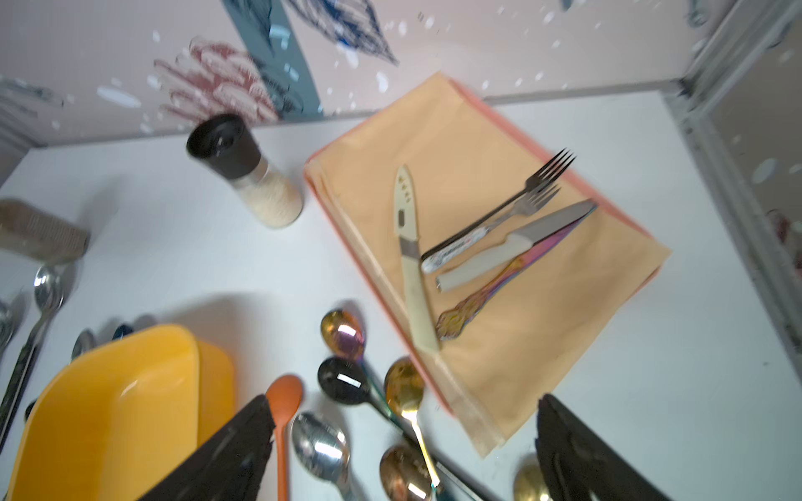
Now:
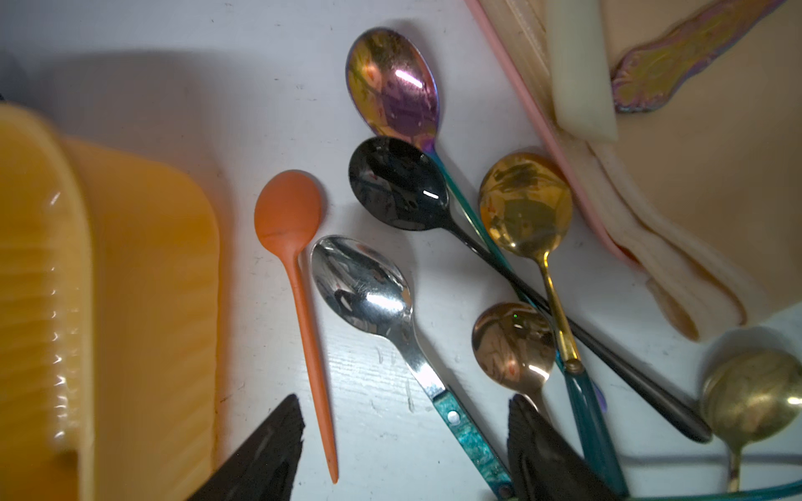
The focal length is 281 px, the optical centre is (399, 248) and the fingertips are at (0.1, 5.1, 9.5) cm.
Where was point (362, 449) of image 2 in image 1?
out of view
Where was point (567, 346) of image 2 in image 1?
[432, 474]
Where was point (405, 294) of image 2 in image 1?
[344, 447]
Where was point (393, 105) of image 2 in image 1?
[341, 343]
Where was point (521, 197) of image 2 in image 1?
[407, 383]
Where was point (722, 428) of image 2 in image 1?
out of view
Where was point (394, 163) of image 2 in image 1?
[339, 370]
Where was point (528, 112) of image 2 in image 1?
[402, 341]
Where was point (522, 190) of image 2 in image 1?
[408, 379]
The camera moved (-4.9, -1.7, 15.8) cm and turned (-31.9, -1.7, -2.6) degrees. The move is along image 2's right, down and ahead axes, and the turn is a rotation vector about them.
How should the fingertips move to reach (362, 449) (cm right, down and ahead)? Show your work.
In image 1: out of view, so can't triangulate
Depth ≈ 16.8 cm
Right of the camera ≈ -2.2 cm
Down from the camera ≈ 11.2 cm
From the fingertips = (right, down, depth) − fingertips = (-2.2, 11.2, 16.8) − (0.1, 5.1, 9.5) = (-2.3, 6.1, 7.3) cm
If I closed now, would that point be between the fingertips? no
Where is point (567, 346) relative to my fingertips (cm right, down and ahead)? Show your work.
In image 1: (432, 474)
Lens distortion: small
Without the rotation = (432, 474) rotated by (31.9, 1.7, 2.6) degrees = (428, 283)
Parallax in x = 428 − 567 = -139 px
Pixels from centre = 428 − 399 = 29 px
Depth = (focal length × move right − pixels from centre × move ahead) / parallax = (281 × (-4.9) − 29 × 15.8) / (-139) = (-1376.9 − 458.2) / (-139) = -1835.1 / (-139) = 13.2 cm
Right of the camera ≈ 7.9 cm
Down from the camera ≈ 4.3 cm
From the fingertips = (right, down, depth) − fingertips = (7.9, 4.3, 13.2) − (0.1, 5.1, 9.5) = (7.8, -0.8, 3.7) cm
If I closed now, would that point be between the fingertips? no
